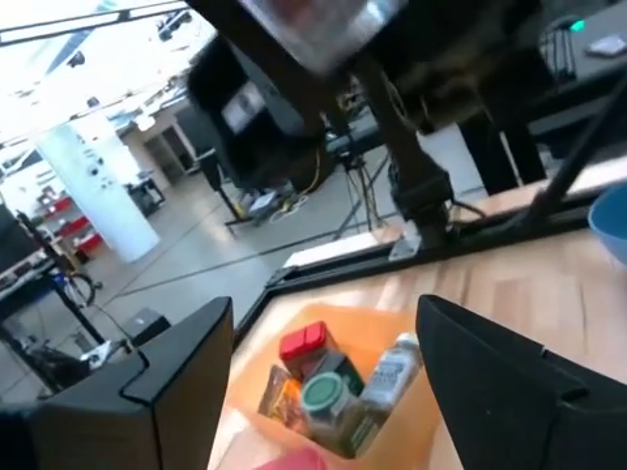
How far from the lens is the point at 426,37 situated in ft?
0.460

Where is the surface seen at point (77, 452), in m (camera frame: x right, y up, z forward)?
(-0.023, -0.021, 0.039)

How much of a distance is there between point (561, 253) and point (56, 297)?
188.22 inches

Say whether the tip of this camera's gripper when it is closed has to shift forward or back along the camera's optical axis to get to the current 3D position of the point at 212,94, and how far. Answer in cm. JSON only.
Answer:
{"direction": "forward", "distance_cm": 7.7}

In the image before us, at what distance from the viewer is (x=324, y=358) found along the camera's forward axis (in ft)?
1.536

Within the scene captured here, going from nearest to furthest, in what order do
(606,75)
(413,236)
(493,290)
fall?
1. (493,290)
2. (413,236)
3. (606,75)

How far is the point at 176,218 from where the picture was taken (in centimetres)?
594.8

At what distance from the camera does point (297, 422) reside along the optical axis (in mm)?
466

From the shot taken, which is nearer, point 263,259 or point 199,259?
point 263,259

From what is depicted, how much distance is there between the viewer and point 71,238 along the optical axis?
5.204 metres

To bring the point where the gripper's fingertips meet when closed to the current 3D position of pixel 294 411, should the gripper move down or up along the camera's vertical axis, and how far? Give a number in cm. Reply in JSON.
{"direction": "down", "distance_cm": 18.5}

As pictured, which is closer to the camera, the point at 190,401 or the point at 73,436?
the point at 73,436

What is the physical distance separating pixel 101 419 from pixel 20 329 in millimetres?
4957

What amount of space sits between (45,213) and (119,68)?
6.944 ft

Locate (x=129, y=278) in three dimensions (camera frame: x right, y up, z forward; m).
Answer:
(-2.292, -0.545, 5.122)

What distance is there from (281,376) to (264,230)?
13.882 ft

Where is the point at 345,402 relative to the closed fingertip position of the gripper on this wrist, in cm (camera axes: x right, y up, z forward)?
(2.5, -13.0, 26.8)

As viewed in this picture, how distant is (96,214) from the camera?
5.191 meters

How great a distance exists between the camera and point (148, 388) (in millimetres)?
60

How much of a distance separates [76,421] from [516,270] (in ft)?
2.039

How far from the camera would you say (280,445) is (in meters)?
0.508

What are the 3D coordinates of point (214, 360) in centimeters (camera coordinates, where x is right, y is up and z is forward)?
(-2.0, -2.6, 8.6)

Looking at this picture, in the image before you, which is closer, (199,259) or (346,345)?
(346,345)

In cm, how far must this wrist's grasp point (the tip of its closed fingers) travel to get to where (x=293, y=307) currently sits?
71.7

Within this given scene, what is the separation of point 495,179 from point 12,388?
459.4 centimetres

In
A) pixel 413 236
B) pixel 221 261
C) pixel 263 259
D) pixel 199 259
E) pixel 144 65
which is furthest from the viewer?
pixel 144 65

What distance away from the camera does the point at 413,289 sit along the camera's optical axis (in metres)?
0.670
